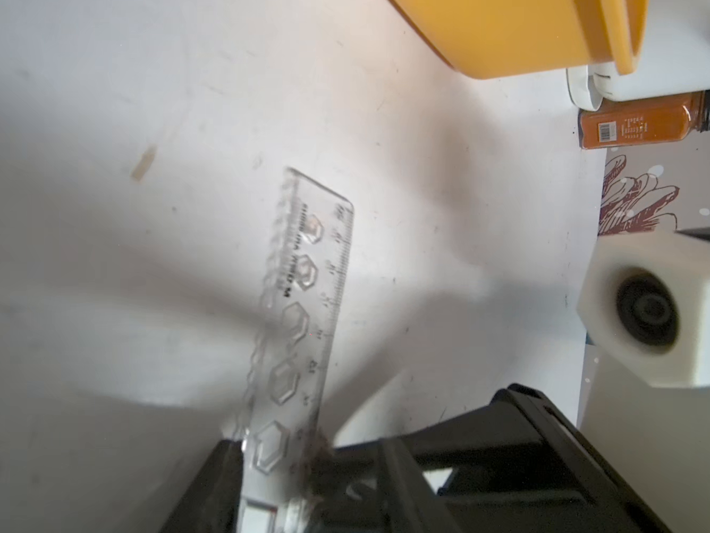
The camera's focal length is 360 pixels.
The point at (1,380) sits 5.5 centimeters from the camera.
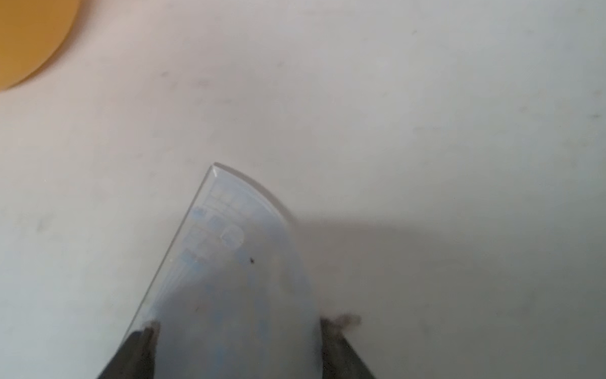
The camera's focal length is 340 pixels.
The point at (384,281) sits 11.3 centimeters from the camera.
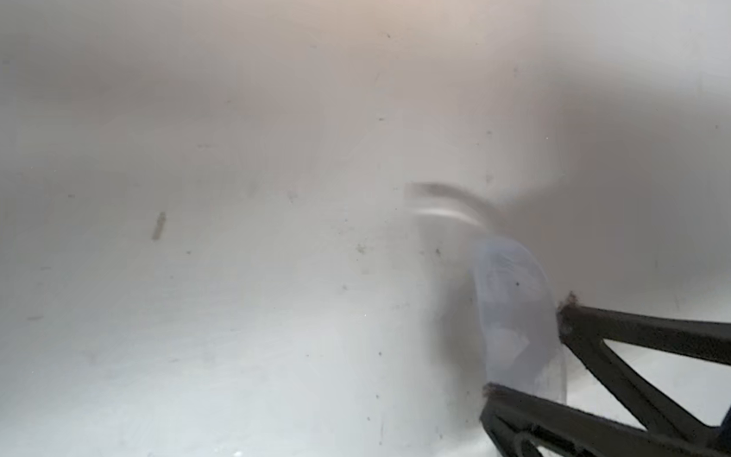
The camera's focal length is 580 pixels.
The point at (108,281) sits 15.4 centimeters from the camera.
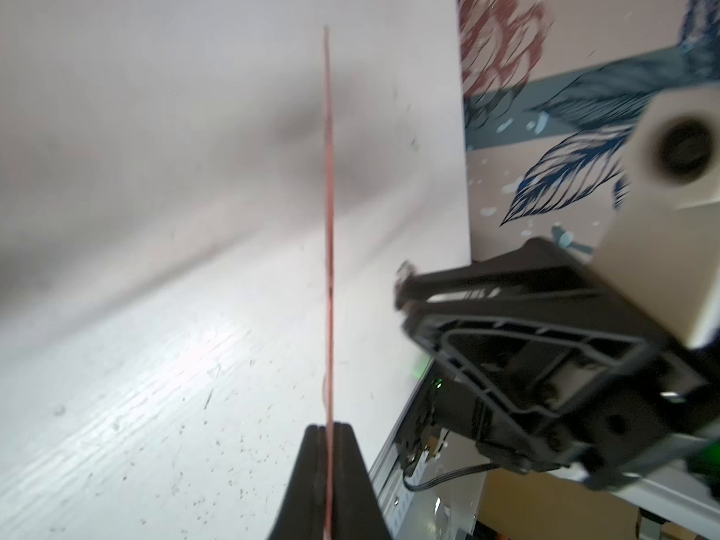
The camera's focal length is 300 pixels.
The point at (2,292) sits 9.5 centimeters from the camera.
